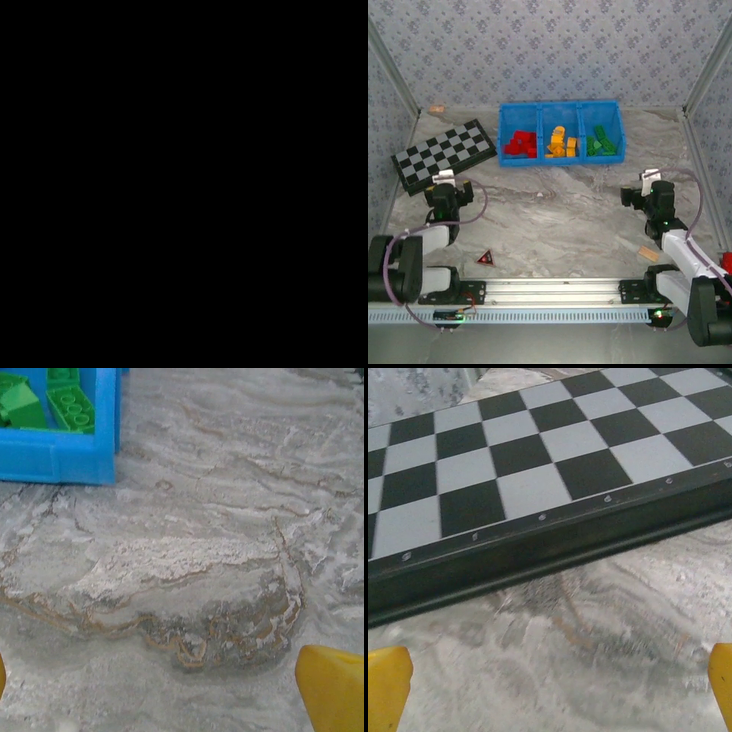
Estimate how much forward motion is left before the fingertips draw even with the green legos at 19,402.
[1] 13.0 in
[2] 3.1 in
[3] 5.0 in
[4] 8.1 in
[4]

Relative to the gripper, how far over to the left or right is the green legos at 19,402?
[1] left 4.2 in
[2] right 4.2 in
[1]

